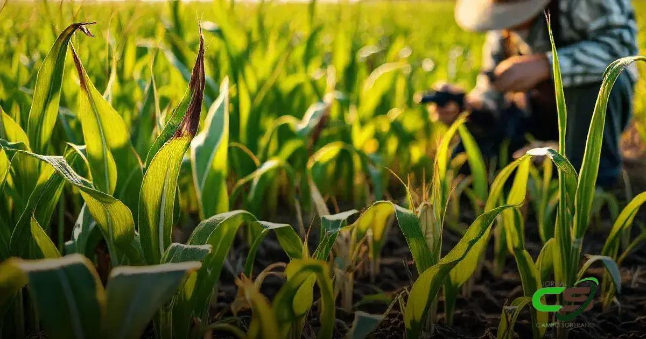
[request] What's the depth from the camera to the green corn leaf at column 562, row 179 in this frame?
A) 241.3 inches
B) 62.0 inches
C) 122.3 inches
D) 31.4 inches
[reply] B) 62.0 inches
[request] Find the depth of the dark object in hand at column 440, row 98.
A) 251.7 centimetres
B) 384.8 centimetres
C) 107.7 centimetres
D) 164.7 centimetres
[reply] A) 251.7 centimetres
